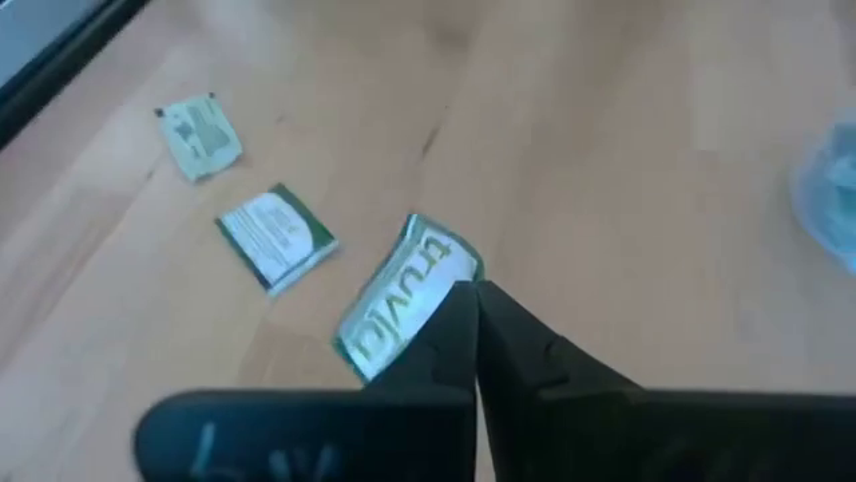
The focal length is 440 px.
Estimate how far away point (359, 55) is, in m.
0.28
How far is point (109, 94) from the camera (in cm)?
26.4
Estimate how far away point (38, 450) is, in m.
0.17
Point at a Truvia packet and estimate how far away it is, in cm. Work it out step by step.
Pixel: (281, 240)
Edge pixels: (244, 260), (308, 209)
Size in pixels = sqrt((308 - 244)^2 + (260 - 209)^2) = 82 px
Actual size ≈ 3.9 cm
Depth = focal length * actual size / size in pixels = 440 * 3.9 / 82 = 20.9 cm
